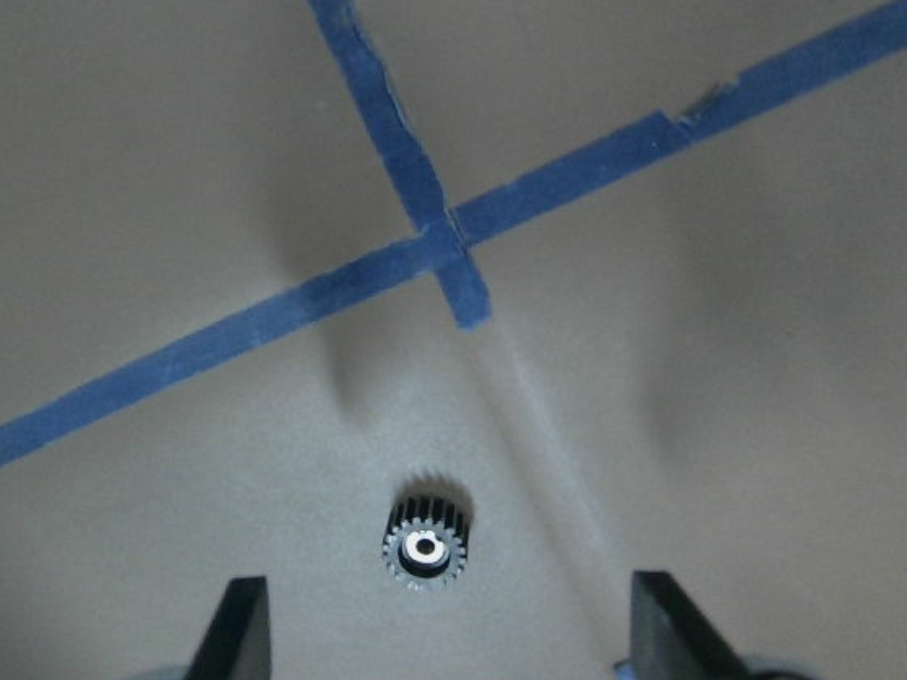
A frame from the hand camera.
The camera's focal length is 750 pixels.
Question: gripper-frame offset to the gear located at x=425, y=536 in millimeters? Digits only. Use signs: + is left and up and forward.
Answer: [3, 2, 34]

